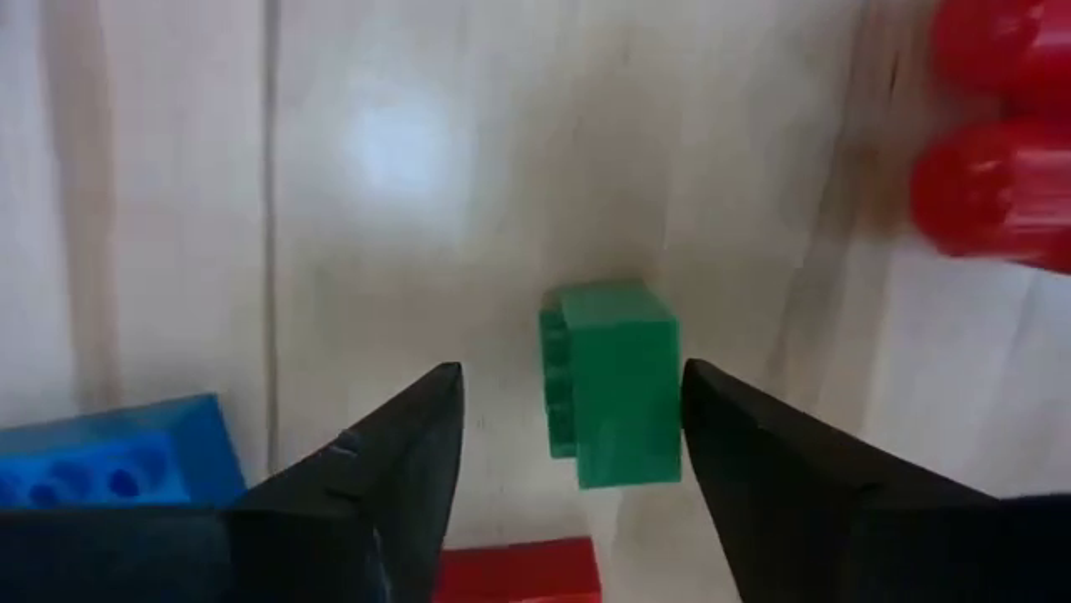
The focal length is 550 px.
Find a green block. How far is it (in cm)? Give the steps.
Position in the image: (608, 325)
Edge pixels: (544, 388), (678, 380)
Size in the image = sqrt((678 - 544)**2 + (388 - 380)**2) = 134 px
True size ~ 2.4 cm
Distance from the camera = focal length * true size / size in the image = 550 * 2.4 / 134 = 9.9 cm
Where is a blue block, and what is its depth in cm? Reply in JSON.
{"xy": [146, 454], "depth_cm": 11.3}
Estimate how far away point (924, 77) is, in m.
0.12
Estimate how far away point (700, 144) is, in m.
0.12
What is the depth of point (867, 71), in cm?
11.8
